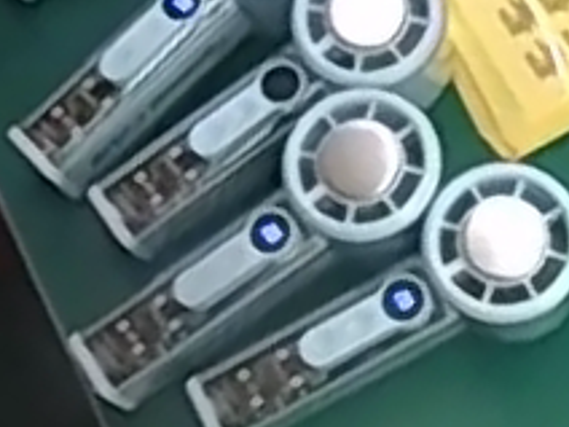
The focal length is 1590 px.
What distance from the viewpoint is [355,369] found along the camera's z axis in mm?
582

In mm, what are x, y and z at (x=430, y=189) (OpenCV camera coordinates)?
(53, -9, 577)

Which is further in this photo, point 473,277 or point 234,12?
point 234,12

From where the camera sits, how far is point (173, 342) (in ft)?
1.96

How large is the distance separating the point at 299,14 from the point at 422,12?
48 mm

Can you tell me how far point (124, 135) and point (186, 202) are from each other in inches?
1.58

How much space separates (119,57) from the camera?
626 millimetres

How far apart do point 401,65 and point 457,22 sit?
0.185 ft

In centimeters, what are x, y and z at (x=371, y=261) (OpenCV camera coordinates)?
(3.2, 1.8, 59.1)

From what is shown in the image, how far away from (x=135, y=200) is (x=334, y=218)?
81 mm

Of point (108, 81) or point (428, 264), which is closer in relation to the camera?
point (428, 264)

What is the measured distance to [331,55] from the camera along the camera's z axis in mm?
602

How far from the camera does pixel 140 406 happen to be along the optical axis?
619 mm

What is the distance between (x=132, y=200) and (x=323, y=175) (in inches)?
3.08

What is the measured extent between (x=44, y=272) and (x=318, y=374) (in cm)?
13.9

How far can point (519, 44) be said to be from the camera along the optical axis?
62.7 centimetres

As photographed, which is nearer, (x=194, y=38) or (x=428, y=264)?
(x=428, y=264)

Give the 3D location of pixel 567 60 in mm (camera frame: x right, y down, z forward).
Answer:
(112, -61, 622)

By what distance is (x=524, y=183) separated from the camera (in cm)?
57.1

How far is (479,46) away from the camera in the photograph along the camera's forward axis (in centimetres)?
63.6

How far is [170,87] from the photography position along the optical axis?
638mm
